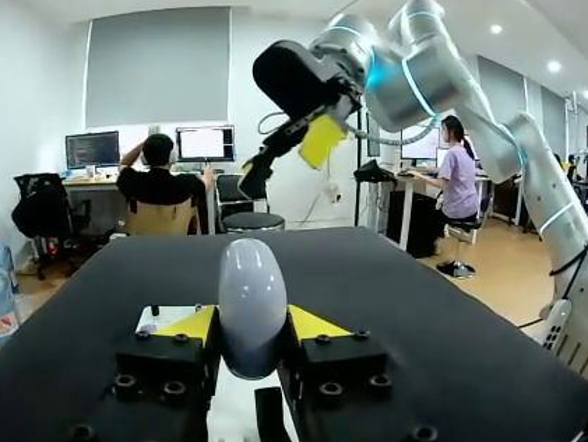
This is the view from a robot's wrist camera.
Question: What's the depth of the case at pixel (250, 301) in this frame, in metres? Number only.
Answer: 0.09

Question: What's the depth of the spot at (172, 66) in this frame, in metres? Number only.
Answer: 2.40

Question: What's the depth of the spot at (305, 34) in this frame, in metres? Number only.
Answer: 2.66

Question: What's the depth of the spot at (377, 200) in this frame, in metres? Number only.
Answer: 2.92

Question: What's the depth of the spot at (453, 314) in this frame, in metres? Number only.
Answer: 0.37

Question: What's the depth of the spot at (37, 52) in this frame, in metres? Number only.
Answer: 1.56

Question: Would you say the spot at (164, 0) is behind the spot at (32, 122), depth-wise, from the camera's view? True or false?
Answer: True.

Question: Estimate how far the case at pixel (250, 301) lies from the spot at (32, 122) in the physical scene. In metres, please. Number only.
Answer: 2.93

